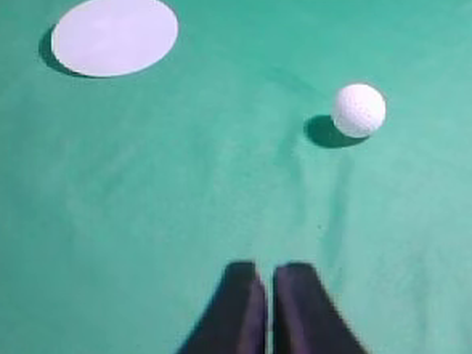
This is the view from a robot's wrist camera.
shallower of the ball located at (358, 109) and the round white plate located at (113, 34): The ball.
the ball located at (358, 109) measured width: 0.038 m.
